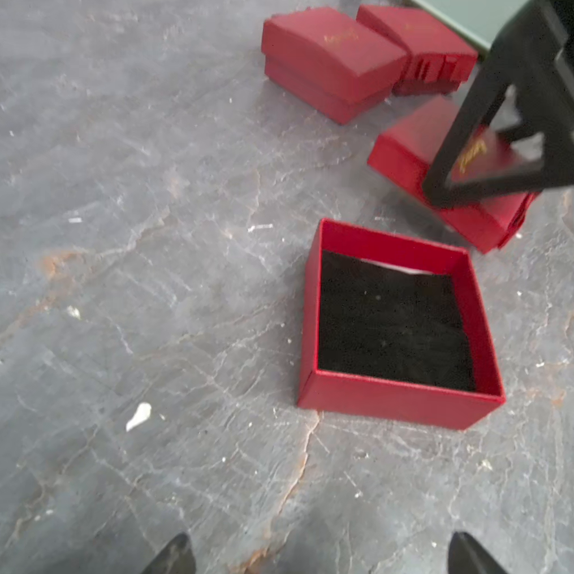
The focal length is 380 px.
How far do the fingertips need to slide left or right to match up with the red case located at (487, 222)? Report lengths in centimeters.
9.3 cm to the right

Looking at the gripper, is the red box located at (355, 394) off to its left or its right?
right

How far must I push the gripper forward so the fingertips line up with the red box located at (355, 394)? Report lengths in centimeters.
approximately 6.4 cm

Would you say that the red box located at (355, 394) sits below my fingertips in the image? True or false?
false

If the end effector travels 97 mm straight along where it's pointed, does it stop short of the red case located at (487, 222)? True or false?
true

